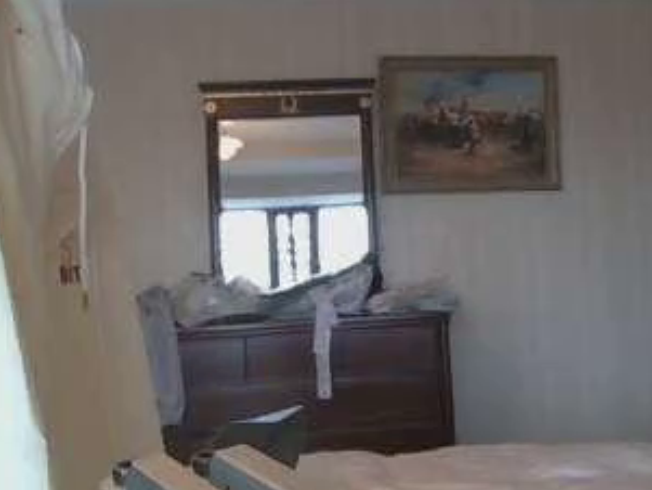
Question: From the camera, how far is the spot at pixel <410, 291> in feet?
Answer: 10.9

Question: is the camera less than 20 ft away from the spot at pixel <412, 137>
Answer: Yes

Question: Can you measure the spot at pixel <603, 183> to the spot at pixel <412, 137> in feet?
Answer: 2.9

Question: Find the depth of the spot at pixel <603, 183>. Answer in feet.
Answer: 12.3

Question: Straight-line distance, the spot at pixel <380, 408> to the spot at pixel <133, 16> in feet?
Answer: 6.5

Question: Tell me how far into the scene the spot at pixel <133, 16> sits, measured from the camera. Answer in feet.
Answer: 12.5

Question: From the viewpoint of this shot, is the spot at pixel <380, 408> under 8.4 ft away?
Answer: No

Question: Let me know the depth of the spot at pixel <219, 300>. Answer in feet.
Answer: 10.9

